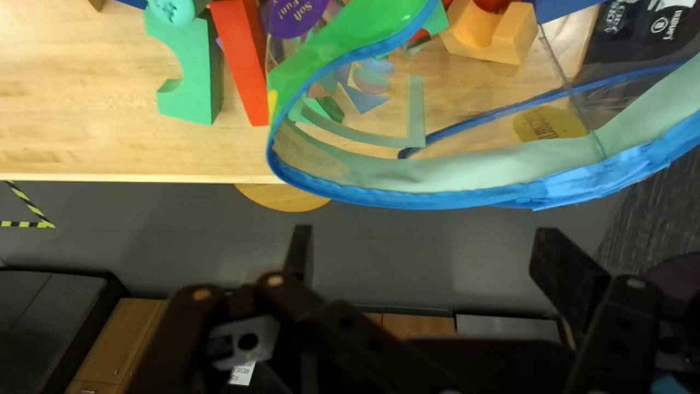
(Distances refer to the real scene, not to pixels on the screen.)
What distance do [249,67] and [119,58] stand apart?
0.225m

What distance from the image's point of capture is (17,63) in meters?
0.563

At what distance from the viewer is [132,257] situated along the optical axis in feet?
8.138

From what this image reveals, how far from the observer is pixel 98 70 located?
555 mm

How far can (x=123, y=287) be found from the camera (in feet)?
9.069

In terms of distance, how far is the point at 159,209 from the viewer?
2.126 meters

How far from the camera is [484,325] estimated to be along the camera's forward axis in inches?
91.69

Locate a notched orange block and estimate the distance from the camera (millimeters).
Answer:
(511, 33), 330 millimeters

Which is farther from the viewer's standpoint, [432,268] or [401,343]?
[432,268]

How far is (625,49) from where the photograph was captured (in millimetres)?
442

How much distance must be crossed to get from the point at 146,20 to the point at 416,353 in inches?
20.15

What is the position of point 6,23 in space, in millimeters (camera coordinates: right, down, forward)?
(-448, -227, 522)

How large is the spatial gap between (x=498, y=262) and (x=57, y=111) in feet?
6.323

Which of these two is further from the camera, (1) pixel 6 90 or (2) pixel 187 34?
(1) pixel 6 90

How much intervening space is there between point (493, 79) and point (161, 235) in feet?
7.262

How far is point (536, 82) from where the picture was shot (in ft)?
1.579

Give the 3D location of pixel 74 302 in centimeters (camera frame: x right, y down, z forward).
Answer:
(-177.2, 66.5, 256.3)

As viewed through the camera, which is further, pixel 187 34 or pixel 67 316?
pixel 67 316
